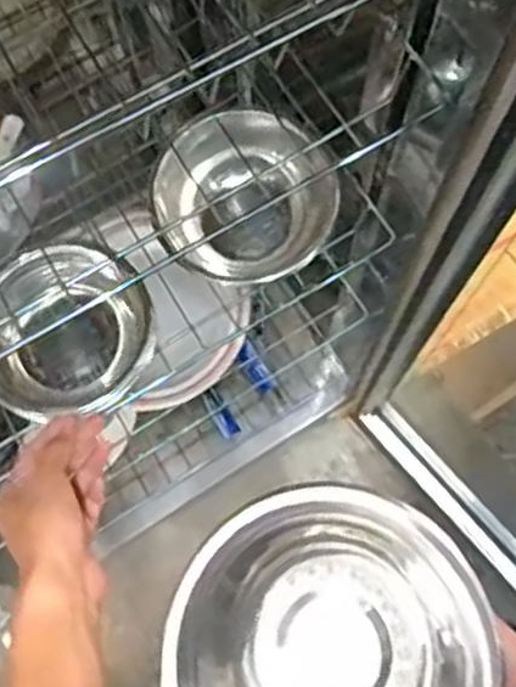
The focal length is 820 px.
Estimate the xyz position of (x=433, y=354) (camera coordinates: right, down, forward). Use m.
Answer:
(0.311, 0.014, 1.489)

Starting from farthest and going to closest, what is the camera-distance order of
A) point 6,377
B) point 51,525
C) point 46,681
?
1. point 6,377
2. point 51,525
3. point 46,681

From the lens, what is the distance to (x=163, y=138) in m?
0.75

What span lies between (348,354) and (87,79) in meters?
0.57

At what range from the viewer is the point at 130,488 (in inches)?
50.80

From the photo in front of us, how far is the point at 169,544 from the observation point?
1438mm

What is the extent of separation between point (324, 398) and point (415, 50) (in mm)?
818

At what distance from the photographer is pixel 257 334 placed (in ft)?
4.26

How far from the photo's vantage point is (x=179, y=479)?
130.6 centimetres

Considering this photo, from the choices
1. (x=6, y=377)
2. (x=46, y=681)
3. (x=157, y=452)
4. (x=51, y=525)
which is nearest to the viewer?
(x=46, y=681)

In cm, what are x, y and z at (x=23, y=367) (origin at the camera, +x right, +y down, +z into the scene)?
(-20.1, 1.9, 71.5)

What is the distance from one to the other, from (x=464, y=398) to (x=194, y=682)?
114.5 cm

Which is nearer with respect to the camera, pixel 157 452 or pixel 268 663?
pixel 268 663

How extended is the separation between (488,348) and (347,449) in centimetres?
31.6

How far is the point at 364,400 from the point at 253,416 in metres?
0.17

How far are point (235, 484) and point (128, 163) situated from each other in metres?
0.82

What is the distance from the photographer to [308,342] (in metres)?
1.28

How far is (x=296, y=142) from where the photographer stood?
0.73 metres

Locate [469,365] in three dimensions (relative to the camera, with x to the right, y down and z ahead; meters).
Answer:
(0.375, 0.033, 1.500)

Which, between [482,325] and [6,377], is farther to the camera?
[482,325]

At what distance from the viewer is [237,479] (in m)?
1.46

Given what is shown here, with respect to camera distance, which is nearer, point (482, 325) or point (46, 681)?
point (46, 681)

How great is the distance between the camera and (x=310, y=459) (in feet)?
4.82
